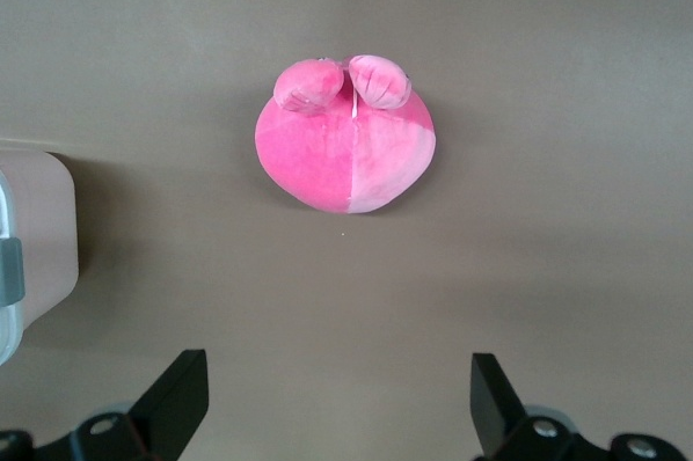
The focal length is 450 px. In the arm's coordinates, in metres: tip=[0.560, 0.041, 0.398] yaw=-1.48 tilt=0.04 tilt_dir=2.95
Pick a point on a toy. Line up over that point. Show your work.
Toy: at (345, 134)
Spot straight below the gripper: (364, 211)
Error right in the image ≈ -0.014 m
Error up in the image ≈ 0.080 m
Image right, in the arm's axes = (cos(yaw), sin(yaw)) = (cos(-1.48), sin(-1.48)) = (0.091, -0.996)
Image up, in the arm's axes = (-sin(yaw), cos(yaw)) = (0.996, 0.091)
Move = error right * image right + error up * image up = -0.014 * (0.091, -0.996) + 0.080 * (0.996, 0.091) = (0.078, 0.021) m
Goal = tip + move = (0.560, 0.041) + (0.078, 0.021) = (0.638, 0.062) m
Length of the move = sqrt(0.078^2 + 0.021^2) = 0.081 m
Lined up before the move (within 0.02 m)? 0.081 >= 0.02, so no
